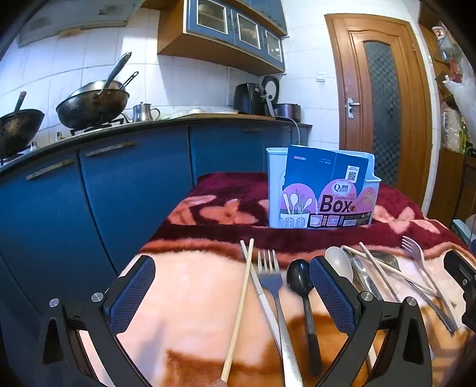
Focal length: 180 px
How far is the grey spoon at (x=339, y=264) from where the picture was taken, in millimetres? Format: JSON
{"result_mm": 166}
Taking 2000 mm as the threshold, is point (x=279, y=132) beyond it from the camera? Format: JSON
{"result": false}
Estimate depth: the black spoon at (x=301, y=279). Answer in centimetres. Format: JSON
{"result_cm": 15.4}
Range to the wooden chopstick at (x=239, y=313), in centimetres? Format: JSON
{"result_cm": 13.5}
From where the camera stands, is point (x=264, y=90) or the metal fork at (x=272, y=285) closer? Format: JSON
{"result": "metal fork at (x=272, y=285)"}
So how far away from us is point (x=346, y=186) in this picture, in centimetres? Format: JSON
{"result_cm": 21.9}
